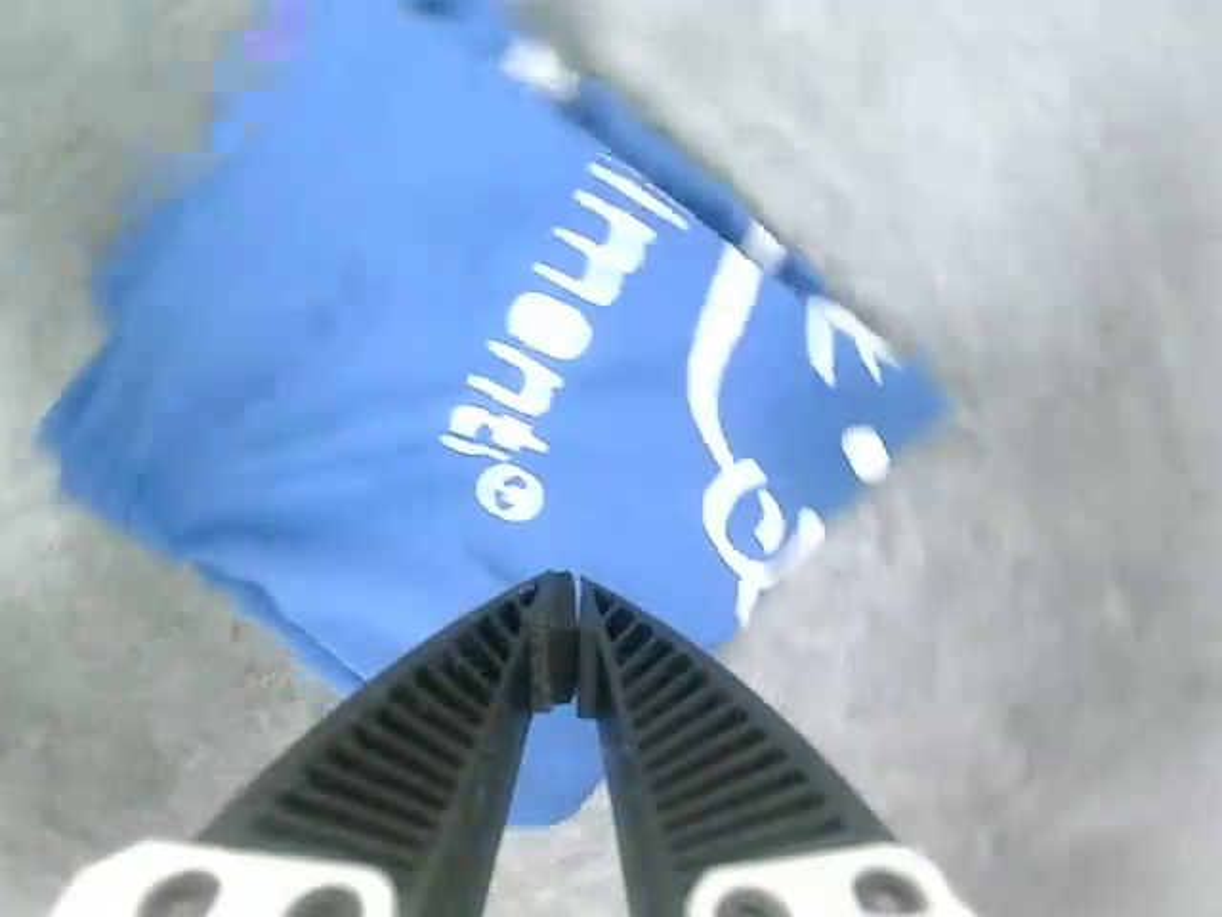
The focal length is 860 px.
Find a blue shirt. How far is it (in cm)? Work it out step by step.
Position in the image: (382, 344)
Opposite edges: (201, 180), (749, 613)
Size in pixels = √((749 - 201)² + (613 - 180)²) = 698 px
Actual size ≈ 17.9 cm
Distance = focal length · actual size / size in pixels = 860 · 17.9 / 698 = 22.1 cm
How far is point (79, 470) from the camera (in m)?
0.223
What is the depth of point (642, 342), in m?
0.223
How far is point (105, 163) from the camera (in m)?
0.206
